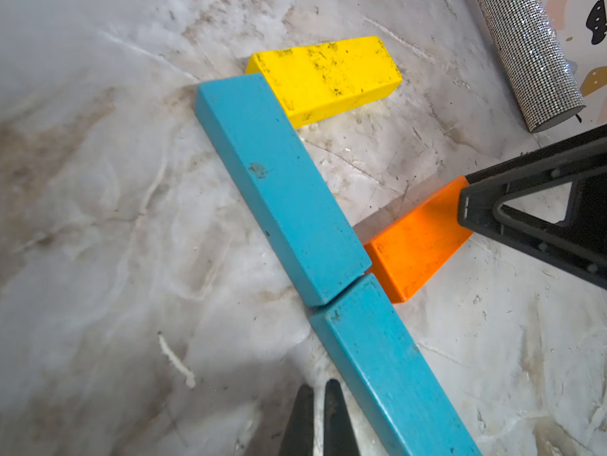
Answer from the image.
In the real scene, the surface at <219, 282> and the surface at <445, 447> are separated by ten centimetres, point to point.
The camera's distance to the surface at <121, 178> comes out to nine centimetres.
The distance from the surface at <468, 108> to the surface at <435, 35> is six centimetres.
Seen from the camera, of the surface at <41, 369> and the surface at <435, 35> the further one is the surface at <435, 35>.
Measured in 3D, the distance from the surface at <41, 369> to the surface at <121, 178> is five centimetres.
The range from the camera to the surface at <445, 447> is ten centimetres.
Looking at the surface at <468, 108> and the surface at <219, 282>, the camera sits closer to the surface at <219, 282>.
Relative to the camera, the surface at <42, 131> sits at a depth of nine centimetres.
